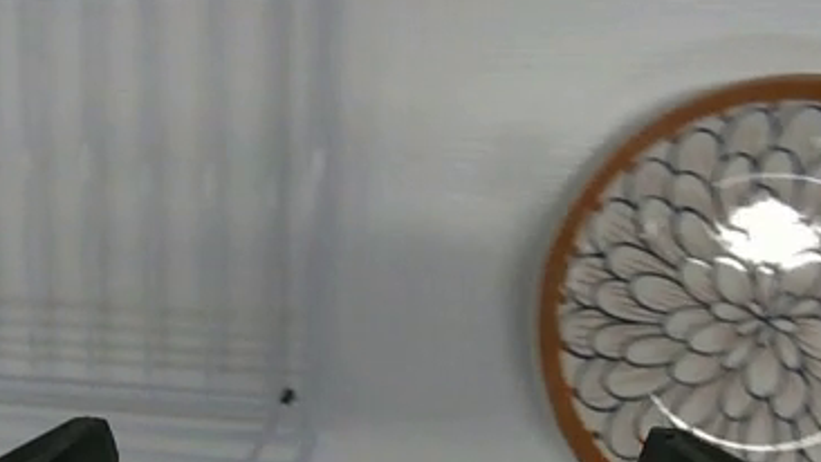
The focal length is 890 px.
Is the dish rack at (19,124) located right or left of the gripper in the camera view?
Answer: left
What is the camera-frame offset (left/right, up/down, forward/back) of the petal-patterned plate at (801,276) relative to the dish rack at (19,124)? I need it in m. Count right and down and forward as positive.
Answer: [0.366, 0.077, -0.042]
